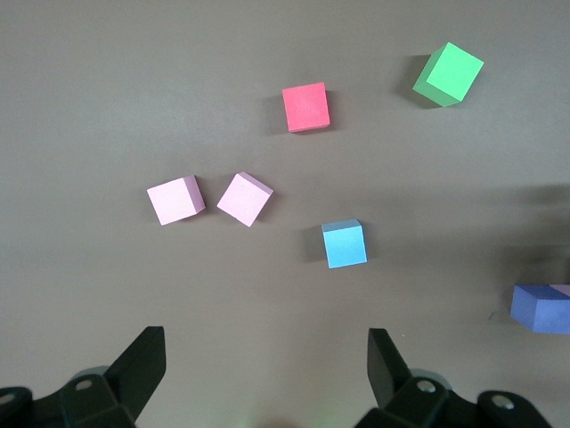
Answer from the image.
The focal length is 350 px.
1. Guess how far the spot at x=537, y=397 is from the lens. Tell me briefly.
I'd say 64.6 cm.
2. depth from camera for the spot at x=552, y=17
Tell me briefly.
About 52.6 cm from the camera.
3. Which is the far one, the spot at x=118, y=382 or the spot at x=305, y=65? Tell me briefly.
The more distant is the spot at x=305, y=65.
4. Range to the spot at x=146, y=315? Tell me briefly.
Roughly 63.6 cm from the viewpoint.
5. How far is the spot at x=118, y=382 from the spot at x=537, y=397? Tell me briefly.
They're about 80.1 cm apart.
